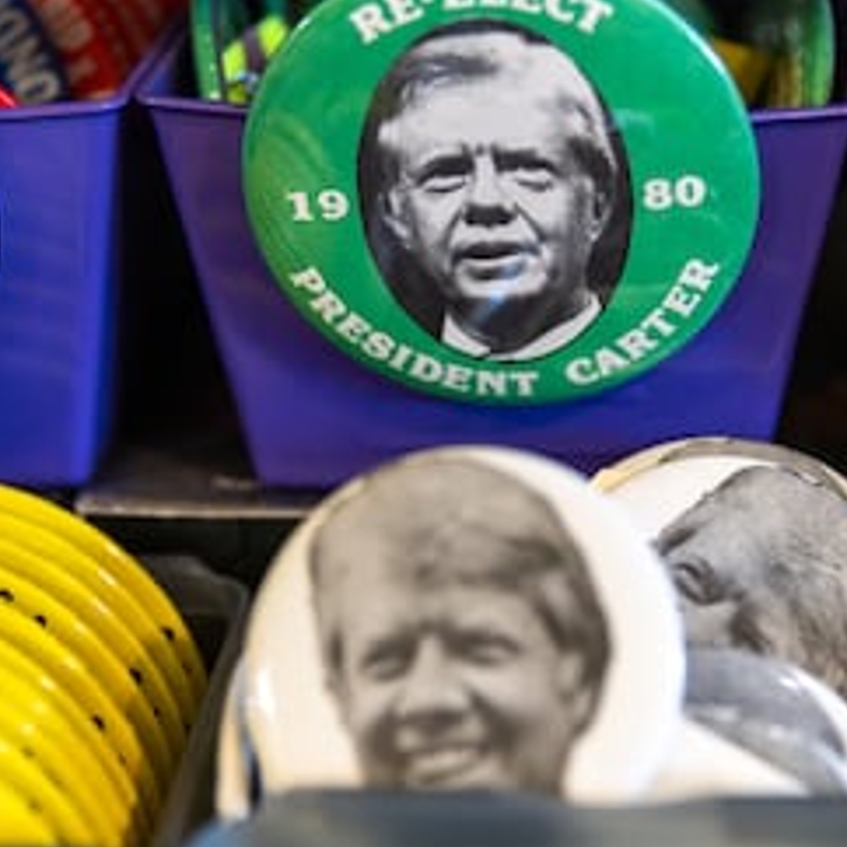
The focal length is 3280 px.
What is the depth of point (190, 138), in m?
0.382
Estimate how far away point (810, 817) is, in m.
0.317
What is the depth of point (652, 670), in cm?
32.1
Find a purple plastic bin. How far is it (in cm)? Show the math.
Location: (386, 414)
Edges: (218, 330), (813, 267)
Size in the image = sqrt((813 - 218)^2 + (330 - 267)^2) = 598 px
Real size: about 7.2 cm
Depth = focal length * real size / size in the image = 3280 * 7.2 / 598 = 39.5 cm
